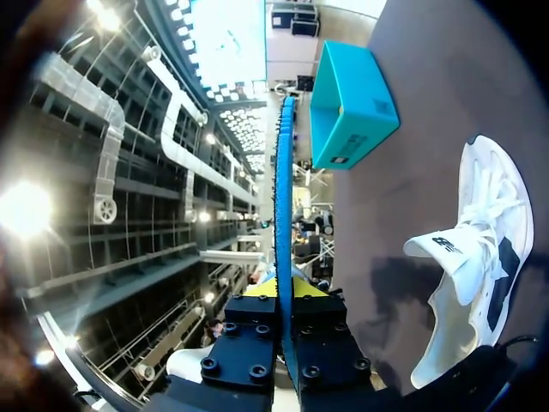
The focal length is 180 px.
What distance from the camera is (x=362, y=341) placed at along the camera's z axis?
44.5 centimetres

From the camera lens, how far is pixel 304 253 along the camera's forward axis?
2.67 m

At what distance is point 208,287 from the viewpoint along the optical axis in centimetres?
676.6

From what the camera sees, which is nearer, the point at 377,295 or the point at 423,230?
the point at 423,230

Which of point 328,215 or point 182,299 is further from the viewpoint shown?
point 182,299

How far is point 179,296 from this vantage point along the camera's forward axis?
5197 millimetres

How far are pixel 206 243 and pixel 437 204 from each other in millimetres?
7549

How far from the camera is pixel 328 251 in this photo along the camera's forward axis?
2759 millimetres

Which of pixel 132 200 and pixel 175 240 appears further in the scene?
pixel 175 240

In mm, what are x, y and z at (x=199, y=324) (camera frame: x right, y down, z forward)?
(-3471, 4500, 5564)

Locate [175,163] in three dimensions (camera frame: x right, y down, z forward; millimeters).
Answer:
(-3604, -1545, 4924)

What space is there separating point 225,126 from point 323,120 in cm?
792.7

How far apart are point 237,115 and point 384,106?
26.087 ft

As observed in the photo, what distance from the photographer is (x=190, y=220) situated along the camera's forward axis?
6125 millimetres

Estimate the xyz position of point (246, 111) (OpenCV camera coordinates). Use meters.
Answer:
(-1.695, -4.247, 6.714)

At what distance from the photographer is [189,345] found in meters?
4.59

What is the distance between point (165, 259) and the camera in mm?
4970

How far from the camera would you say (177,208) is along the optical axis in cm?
568.8

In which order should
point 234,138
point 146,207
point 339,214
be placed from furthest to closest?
point 234,138
point 146,207
point 339,214

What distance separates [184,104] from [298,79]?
3847mm

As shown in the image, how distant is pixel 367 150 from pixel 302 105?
6637 mm

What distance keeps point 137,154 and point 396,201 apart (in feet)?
18.16

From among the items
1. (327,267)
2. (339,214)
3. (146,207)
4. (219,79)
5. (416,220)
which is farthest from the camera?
(146,207)
